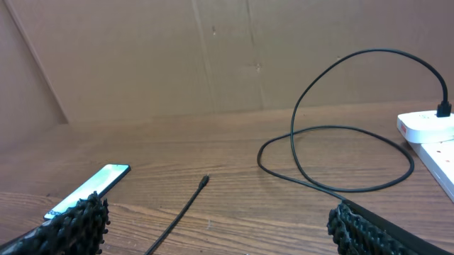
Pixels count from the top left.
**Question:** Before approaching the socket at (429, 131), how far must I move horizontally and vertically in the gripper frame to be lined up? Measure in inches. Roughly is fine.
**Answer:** Right by 12 in and down by 3 in.

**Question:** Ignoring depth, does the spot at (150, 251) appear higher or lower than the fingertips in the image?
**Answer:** Lower.

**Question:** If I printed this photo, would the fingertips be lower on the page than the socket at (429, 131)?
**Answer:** Yes.

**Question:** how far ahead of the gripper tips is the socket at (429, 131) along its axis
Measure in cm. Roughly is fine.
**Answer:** Roughly 23 cm.

